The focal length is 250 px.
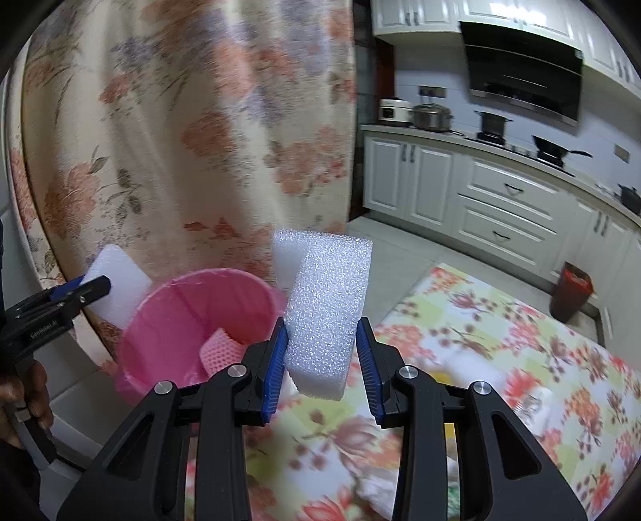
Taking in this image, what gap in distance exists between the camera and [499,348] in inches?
11.43

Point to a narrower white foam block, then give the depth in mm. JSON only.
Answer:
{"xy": [329, 308], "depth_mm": 117}

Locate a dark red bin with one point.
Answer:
[570,290]

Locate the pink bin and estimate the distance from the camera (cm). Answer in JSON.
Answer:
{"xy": [191, 320], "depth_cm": 38.8}

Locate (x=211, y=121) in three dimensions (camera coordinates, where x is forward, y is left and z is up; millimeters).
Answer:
(276, 153, 199)

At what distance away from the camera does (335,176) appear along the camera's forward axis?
0.54m

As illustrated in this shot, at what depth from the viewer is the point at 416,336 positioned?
0.33 metres

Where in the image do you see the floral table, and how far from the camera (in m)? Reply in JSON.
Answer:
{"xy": [480, 360], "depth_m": 0.239}

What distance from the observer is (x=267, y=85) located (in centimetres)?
32.7

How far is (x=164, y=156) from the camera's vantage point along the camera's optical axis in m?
0.28

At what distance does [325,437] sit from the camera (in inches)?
8.82

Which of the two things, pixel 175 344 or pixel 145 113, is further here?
pixel 175 344

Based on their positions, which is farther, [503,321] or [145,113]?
[503,321]

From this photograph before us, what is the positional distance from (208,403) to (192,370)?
43.5cm

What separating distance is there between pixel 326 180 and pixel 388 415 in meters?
0.52

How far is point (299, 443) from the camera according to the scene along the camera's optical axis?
0.22 m

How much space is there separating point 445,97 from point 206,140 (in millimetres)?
2056

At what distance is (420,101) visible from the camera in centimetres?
165.8

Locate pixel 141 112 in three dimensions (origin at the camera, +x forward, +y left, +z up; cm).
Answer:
(22.2, 24.8, 21.0)

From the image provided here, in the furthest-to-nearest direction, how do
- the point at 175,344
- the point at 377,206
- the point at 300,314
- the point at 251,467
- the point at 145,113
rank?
1. the point at 377,206
2. the point at 175,344
3. the point at 145,113
4. the point at 251,467
5. the point at 300,314

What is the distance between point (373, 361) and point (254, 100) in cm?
40.8
